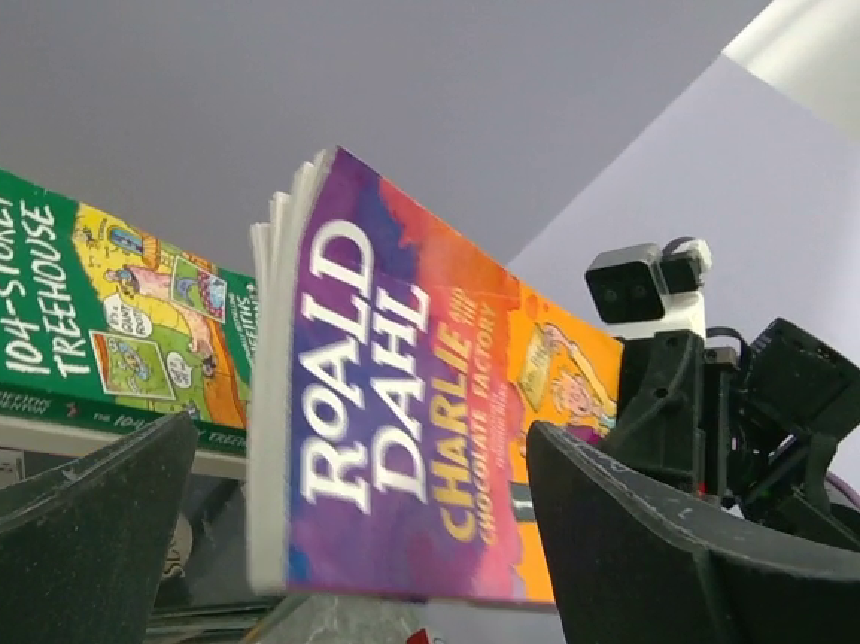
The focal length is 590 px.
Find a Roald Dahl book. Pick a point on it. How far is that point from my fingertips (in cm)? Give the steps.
Where the fingertips would meet: pixel (357, 431), depth: about 14.9 cm
Roald Dahl book: pixel (410, 361), depth: about 19.6 cm
Ahead = object depth - fingertip depth = 19.6 - 14.9 = 4.7 cm
Right of the fingertips: about 1.6 cm
Down from the fingertips: about -1.8 cm
Distance = sqrt(ahead^2 + right^2 + down^2) = sqrt(4.7^2 + 1.6^2 + (-1.8)^2) = 5.3 cm
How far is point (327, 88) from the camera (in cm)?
61.9
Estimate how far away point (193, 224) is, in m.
0.679
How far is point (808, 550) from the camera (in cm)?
7.1
